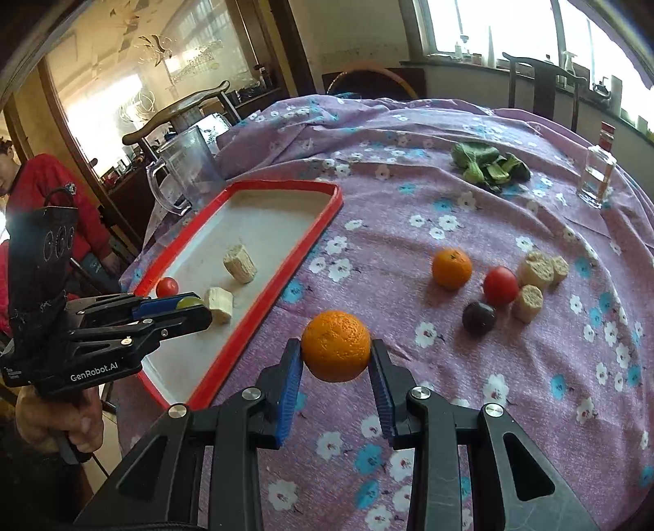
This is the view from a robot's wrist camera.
**Please tell me the depth of the dark plum at (x=478, y=317) as seen from the camera. (Unit: mm)**
164

**Which of the purple flowered tablecloth at (x=409, y=204) and point (x=419, y=427) is at the greater distance from the camera?**
purple flowered tablecloth at (x=409, y=204)

**Can you tell how far the orange at (x=336, y=351) is from the camera, in mm?**
107

**Pick the farther one: point (x=366, y=449) or point (x=513, y=219).**
point (x=513, y=219)

**Is point (x=216, y=134) more than 1000 millimetres from where the picture was taken?**
No.

**Could you tell me how far apart the orange at (x=336, y=351) and the purple flowered tablecloth at (x=409, y=204) really are, in mm?**
236

**Is point (x=405, y=136) farther from the camera than point (x=304, y=216), or is it the other way around?**
point (x=405, y=136)

**What's the z-distance of point (x=543, y=238) from the camera, in mm?**
208

